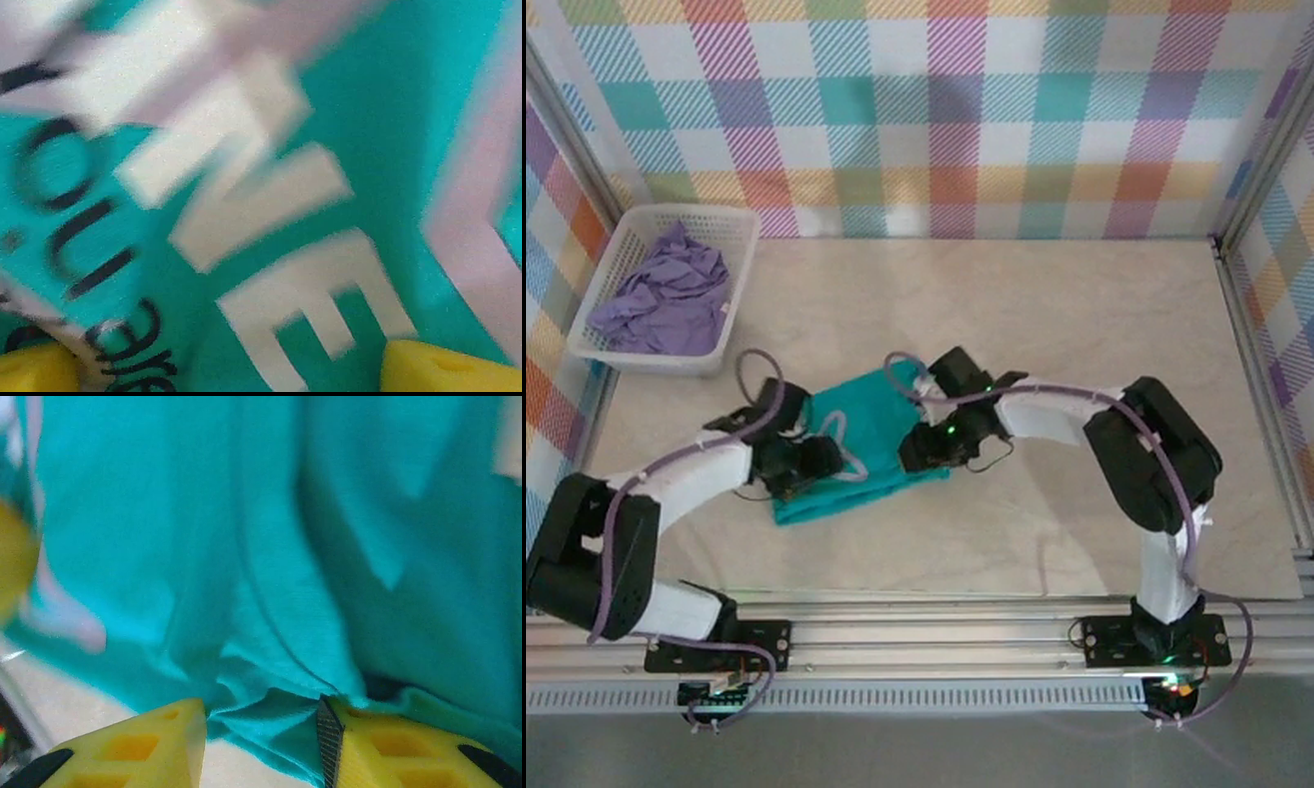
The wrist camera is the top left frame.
Between pixel 367,369 and pixel 53,389, the one more in the foreground is pixel 53,389.
As the crow flies, pixel 367,369 to pixel 53,389 is 2.4 in.
The scene depth at pixel 16,338 is 3.3 in.
In terms of distance to the camera, between pixel 425,386 and pixel 365,353 the larger belongs to pixel 365,353.
Pixel 93,350 lies at roughly 3.3 in from the camera.
